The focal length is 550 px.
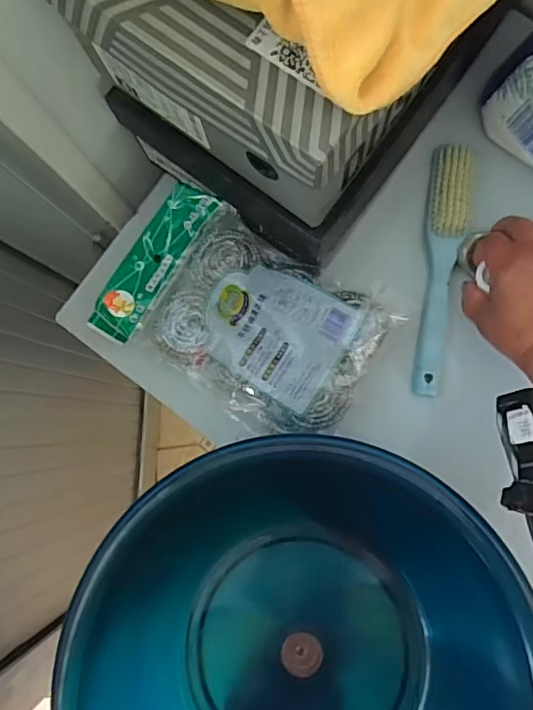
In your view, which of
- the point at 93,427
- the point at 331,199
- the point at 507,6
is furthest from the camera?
the point at 93,427

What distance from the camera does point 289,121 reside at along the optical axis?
28.7cm

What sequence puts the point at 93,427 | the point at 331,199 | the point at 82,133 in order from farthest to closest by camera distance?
the point at 93,427 > the point at 82,133 > the point at 331,199

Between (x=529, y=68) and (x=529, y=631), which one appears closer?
(x=529, y=631)

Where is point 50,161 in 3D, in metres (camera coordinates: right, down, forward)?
(-0.177, -0.158, 0.451)

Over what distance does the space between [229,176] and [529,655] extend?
0.390 meters

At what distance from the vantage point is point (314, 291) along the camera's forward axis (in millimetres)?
451

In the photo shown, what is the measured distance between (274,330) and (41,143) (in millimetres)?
234

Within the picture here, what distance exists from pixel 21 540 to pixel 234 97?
0.509 metres

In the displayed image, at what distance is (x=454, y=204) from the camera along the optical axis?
49.1cm

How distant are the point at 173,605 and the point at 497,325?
1.157 feet

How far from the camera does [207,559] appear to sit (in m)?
0.482

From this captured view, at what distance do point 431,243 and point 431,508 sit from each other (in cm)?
23.6

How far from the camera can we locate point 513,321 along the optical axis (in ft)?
1.382

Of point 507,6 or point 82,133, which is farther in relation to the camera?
point 507,6

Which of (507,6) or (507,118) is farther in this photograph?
(507,6)

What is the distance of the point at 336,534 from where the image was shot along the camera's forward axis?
1.585 feet

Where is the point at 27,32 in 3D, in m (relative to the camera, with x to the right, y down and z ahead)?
(-0.152, -0.204, 0.349)

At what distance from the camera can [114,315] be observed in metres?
0.478

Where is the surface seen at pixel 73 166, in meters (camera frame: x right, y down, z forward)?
(-0.165, -0.162, 0.473)

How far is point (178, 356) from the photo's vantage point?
48.2 cm

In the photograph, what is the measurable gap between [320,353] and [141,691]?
300 mm

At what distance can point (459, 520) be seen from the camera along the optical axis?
1.271 feet
